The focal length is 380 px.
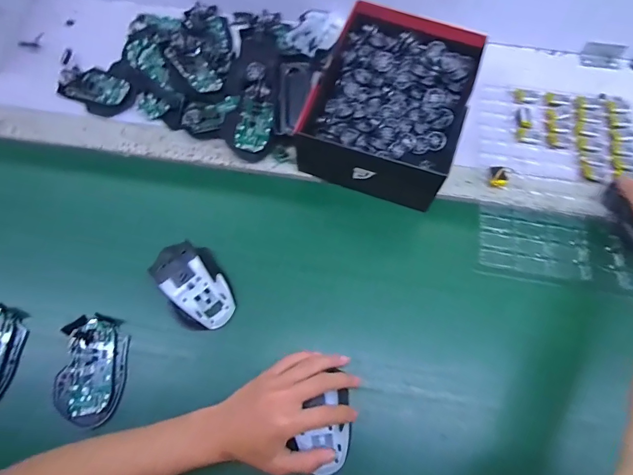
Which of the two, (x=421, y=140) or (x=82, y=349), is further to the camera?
(x=421, y=140)

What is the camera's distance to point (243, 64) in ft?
1.822

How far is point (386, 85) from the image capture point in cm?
55.3

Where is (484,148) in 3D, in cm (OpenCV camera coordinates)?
(23.8, -12.6, 54.0)

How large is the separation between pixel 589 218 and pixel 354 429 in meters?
0.409

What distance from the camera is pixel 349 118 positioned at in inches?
20.92

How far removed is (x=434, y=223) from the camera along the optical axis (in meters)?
0.499

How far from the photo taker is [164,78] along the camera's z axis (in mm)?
551

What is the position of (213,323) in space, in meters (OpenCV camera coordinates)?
(-0.119, 0.099, 0.439)

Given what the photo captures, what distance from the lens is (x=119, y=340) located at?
436 millimetres

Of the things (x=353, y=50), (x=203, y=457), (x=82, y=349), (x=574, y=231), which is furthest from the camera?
(x=353, y=50)

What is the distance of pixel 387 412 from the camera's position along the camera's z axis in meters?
0.418

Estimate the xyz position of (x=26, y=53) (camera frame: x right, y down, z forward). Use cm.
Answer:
(-45.6, -28.8, 59.4)

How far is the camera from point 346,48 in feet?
1.795

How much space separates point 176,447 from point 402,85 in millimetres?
529

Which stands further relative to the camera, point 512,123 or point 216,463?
point 512,123

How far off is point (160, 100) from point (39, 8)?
1.090ft

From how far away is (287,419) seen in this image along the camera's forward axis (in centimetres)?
36.2

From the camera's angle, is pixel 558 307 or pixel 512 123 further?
pixel 512 123

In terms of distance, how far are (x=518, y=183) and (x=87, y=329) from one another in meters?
0.574

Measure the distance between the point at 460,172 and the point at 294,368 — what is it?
34.6 centimetres

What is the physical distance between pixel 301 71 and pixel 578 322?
1.570 ft

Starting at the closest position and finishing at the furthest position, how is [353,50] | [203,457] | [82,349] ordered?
[203,457]
[82,349]
[353,50]
